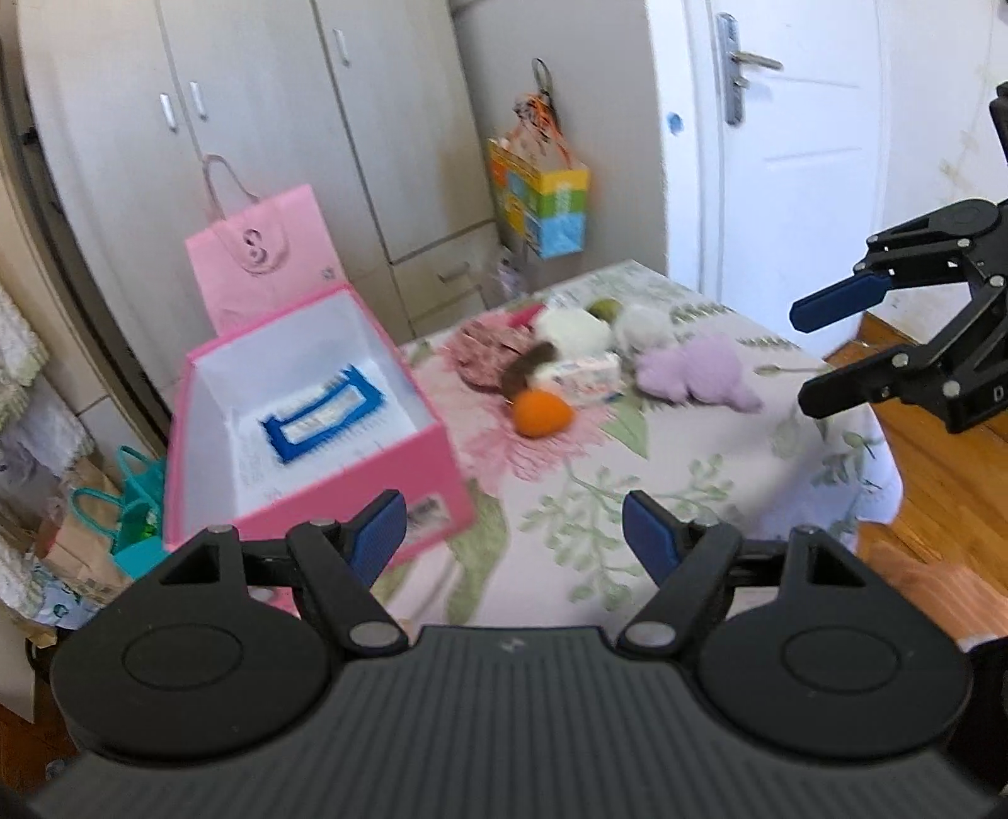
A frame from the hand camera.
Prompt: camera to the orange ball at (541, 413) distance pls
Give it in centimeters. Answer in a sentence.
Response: The orange ball at (541, 413) has a depth from the camera of 39.7 cm.

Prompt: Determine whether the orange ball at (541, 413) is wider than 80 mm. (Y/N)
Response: N

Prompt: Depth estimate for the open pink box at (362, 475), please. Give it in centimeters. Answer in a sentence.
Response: Looking through the camera, the open pink box at (362, 475) is about 26.7 cm away.

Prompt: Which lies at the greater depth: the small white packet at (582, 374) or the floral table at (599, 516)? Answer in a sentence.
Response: Of the small white packet at (582, 374) and the floral table at (599, 516), the one with the larger depth is the small white packet.

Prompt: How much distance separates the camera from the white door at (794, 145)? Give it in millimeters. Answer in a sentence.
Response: Measured from the camera, the white door at (794, 145) is 790 mm away.

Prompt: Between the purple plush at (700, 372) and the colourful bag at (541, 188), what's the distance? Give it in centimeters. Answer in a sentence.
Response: Measured point to point, the purple plush at (700, 372) and the colourful bag at (541, 188) are 59.2 cm apart.

